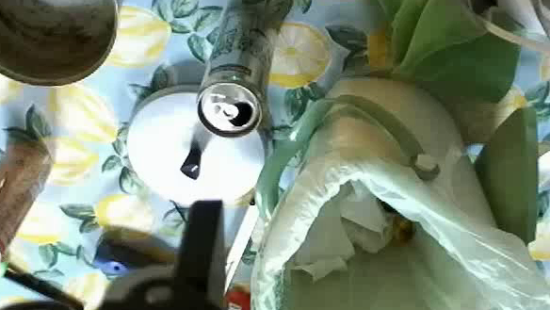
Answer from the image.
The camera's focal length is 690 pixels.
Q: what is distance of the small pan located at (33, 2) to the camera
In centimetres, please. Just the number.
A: 68.2
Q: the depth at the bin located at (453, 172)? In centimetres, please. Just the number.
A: 58.2
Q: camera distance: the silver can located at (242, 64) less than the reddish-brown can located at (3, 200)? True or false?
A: true
